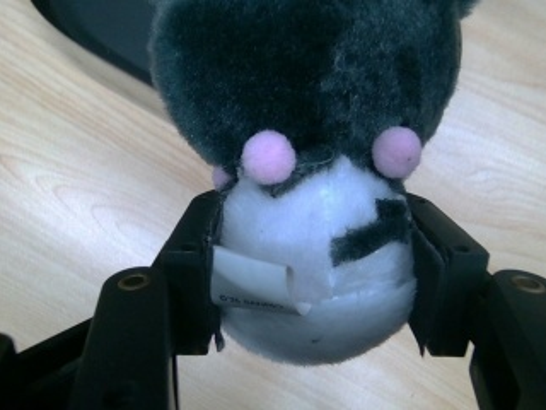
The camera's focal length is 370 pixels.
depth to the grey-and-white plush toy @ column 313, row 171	0.073 m
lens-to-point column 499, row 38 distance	0.252 m
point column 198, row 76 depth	0.071 m
